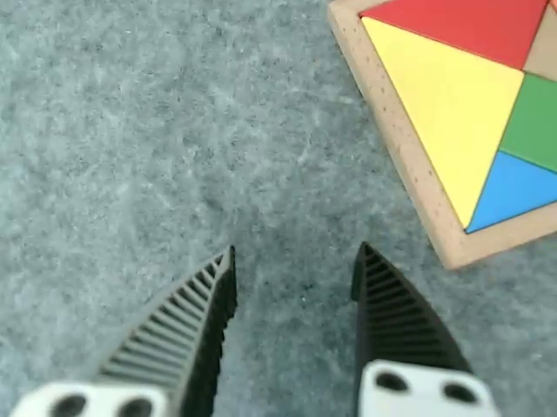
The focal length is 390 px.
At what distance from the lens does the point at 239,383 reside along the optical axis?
0.464 feet

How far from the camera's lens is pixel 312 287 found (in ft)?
0.484

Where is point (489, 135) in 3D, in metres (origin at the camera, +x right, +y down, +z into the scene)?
(0.080, -0.028, 0.150)

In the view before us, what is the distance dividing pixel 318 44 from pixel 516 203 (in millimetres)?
102

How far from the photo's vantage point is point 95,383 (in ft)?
0.247

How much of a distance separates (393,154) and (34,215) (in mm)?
147

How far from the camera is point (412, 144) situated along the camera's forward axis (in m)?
0.151

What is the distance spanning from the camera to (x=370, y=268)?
11.3cm

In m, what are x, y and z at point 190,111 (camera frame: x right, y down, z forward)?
(-0.037, -0.042, 0.168)

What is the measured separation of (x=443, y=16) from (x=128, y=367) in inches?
6.71

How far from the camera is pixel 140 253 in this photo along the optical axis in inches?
6.10

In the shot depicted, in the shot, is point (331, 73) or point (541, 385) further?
point (331, 73)

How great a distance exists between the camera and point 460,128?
15.1cm

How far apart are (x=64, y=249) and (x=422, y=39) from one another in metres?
0.168

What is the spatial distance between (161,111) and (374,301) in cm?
12.0

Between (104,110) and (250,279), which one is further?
(104,110)

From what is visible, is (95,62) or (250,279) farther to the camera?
(95,62)

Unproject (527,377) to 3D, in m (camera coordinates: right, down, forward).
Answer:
(0.087, 0.058, 0.136)

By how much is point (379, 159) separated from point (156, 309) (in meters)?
0.104

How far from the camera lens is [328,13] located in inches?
6.80

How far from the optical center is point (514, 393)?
13.5 centimetres
